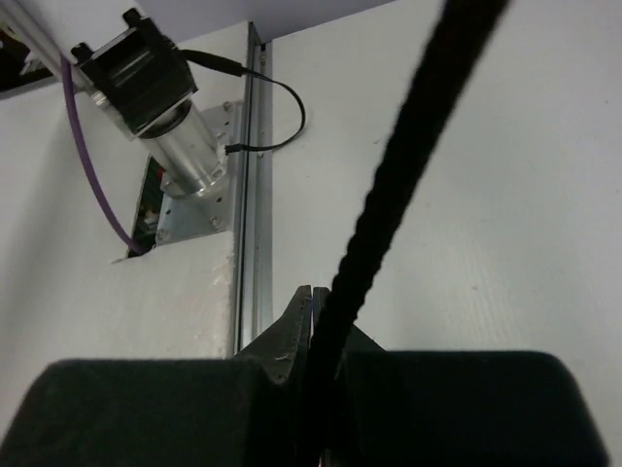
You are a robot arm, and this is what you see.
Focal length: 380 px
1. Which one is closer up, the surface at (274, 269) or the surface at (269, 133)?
The surface at (274, 269).
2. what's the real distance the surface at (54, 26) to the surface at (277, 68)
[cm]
Somewhere around 35.8 cm.
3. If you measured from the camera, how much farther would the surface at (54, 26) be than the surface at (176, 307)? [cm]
About 22.7 cm.
